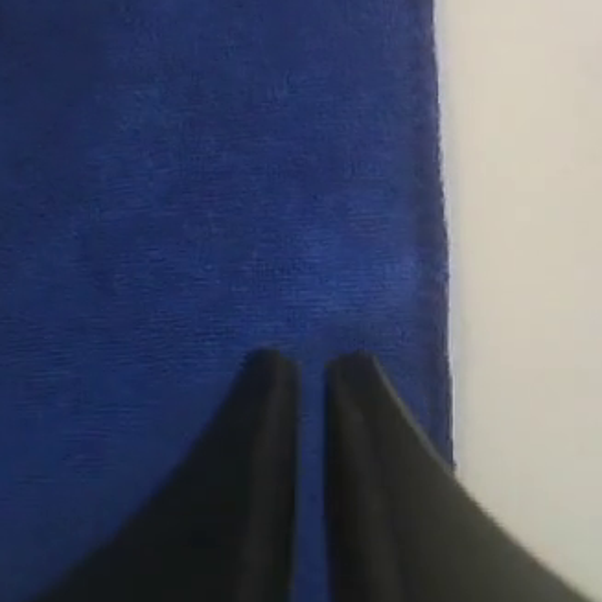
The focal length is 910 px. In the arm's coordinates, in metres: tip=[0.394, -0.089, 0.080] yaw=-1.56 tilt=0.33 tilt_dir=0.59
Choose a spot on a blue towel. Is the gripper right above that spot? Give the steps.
Blue towel: at (78, 72)
Where the gripper would land: (359, 307)
Offset right in the picture ≈ -0.063 m
Offset up in the picture ≈ 0.047 m
Picture right, in the arm's axes = (cos(yaw), sin(yaw)) = (cos(-1.56), sin(-1.56)) = (0.011, -1.000)
Picture up, in the arm's axes = (-sin(yaw), cos(yaw)) = (1.000, 0.011)
Move = offset right × picture right + offset up × picture up = -0.063 × (0.011, -1.000) + 0.047 × (1.000, 0.011) = (0.046, 0.064) m
Target = tip + move = (0.394, -0.089) + (0.046, 0.064) = (0.440, -0.025) m
Length of the move = √(0.046² + 0.064²) = 0.079 m
Lined up (within 0.02 m)? 0.079 ≥ 0.02, so no
